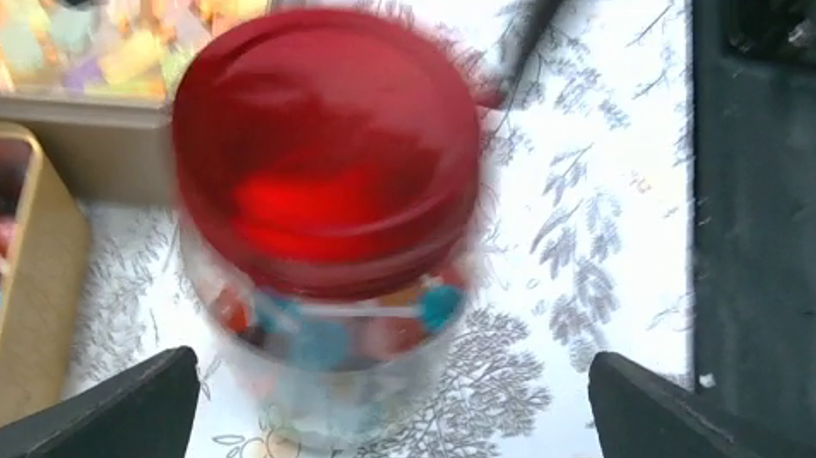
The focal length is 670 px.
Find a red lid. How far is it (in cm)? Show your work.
Location: (327, 125)
Edges: (175, 153), (479, 153)
Size in pixels = 479 - 175 = 304 px
Real size ≈ 5.4 cm
Distance = focal length * real size / size in pixels = 670 * 5.4 / 304 = 11.9 cm
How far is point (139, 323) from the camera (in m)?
0.24
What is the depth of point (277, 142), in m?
0.12
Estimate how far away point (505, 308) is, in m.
0.26
